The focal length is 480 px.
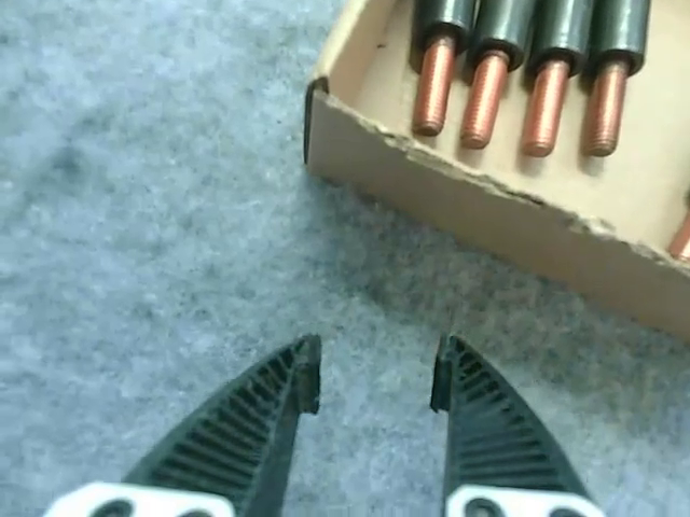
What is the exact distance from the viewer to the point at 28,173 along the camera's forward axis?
0.452ft

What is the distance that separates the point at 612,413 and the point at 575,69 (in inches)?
4.36

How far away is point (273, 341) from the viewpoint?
0.139 m

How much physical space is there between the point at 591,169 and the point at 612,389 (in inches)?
2.83

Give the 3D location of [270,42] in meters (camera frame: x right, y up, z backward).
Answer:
(-0.028, 0.070, -0.157)

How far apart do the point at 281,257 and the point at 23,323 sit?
7.1 cm

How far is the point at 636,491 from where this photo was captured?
14.8 centimetres

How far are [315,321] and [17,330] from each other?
0.080m

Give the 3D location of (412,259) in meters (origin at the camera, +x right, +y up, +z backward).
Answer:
(0.017, 0.000, -0.151)

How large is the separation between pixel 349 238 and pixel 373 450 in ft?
0.203

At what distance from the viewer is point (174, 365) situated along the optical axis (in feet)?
0.442

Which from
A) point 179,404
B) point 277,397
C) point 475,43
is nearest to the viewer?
point 277,397

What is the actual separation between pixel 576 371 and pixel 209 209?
123 millimetres

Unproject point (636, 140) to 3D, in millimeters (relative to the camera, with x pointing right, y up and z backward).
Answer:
(97, 41, -170)

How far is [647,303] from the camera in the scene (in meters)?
0.140

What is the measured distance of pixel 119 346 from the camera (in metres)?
0.134

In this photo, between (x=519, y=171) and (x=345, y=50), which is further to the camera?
(x=519, y=171)

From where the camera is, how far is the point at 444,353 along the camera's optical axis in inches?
4.68

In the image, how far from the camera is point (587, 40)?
0.157 m

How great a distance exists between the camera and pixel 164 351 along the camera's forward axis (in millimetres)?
135

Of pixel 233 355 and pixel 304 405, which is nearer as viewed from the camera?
pixel 304 405

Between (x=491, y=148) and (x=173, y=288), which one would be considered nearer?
(x=173, y=288)

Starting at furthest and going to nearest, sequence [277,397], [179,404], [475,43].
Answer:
[475,43] > [179,404] > [277,397]
